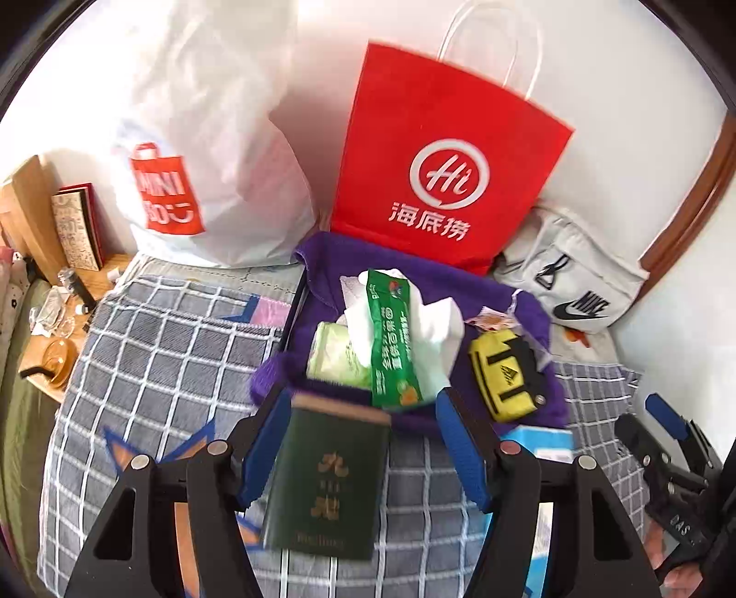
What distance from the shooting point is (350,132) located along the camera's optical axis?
9.29 inches

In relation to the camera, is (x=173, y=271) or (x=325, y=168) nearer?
(x=173, y=271)

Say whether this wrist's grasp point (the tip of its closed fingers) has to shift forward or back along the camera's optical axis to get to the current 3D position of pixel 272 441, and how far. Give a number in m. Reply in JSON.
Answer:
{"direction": "back", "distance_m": 0.043}

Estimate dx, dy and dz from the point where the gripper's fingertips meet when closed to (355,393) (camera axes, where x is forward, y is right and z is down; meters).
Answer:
(0.124, -0.007, 0.033)

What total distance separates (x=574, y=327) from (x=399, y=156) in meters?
0.418

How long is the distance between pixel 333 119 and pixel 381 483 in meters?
0.404

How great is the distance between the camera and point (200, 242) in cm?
24.8

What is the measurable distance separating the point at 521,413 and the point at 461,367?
92 mm

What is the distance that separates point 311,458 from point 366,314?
0.133 metres

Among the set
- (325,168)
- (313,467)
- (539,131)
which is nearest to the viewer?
(313,467)

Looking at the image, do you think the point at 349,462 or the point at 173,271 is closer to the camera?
the point at 349,462

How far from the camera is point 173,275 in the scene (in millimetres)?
289

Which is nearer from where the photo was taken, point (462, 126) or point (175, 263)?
point (462, 126)

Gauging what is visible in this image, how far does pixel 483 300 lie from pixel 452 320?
138 millimetres

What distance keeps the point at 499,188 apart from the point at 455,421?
27.7cm

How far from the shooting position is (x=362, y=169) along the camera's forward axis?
0.888ft

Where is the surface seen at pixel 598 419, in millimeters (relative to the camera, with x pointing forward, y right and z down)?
(328, 390, 165)

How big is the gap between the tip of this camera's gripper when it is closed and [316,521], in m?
0.107

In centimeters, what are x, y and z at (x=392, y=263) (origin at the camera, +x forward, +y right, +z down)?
(35.1, 3.5, -7.1)

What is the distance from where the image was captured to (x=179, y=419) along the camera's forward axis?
0.703 ft

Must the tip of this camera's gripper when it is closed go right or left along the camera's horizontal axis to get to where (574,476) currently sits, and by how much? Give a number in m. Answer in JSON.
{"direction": "right", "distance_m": 0.064}

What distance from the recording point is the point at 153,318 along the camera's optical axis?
254mm

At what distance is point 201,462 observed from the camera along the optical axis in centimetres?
6.4

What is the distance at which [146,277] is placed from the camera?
0.275 m

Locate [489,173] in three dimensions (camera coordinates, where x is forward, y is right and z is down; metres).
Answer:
(0.251, 0.133, -0.156)

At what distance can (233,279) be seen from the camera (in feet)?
1.022

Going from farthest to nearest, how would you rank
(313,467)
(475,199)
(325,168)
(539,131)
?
(325,168) > (475,199) > (539,131) > (313,467)
